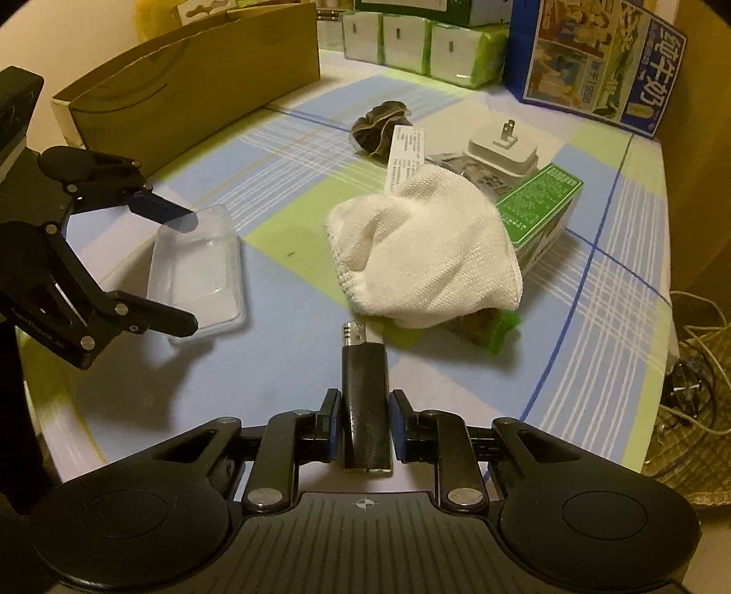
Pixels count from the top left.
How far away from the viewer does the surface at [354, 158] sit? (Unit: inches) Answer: It's 11.7in away.
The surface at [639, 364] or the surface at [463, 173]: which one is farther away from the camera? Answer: I'd go with the surface at [463, 173].
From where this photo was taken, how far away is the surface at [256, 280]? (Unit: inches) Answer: 8.7in or so.
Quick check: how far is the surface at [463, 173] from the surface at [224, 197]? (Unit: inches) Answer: I'd say 8.1in.
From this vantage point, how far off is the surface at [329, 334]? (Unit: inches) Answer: About 7.8in from the camera.
